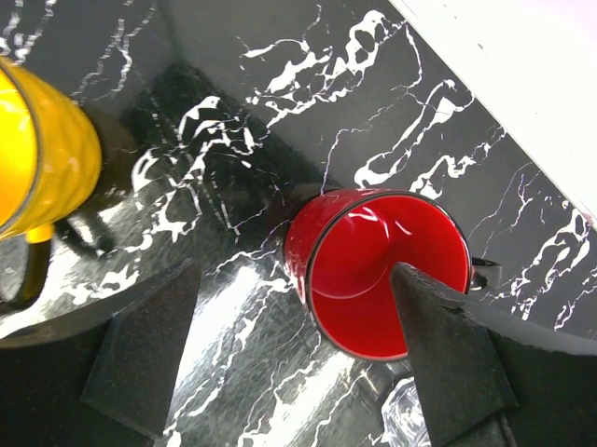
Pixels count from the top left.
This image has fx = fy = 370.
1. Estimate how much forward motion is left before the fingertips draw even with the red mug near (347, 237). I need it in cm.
7.7
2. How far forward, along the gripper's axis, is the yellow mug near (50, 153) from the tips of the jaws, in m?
0.038
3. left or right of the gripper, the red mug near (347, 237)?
right
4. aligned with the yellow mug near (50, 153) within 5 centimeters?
nope
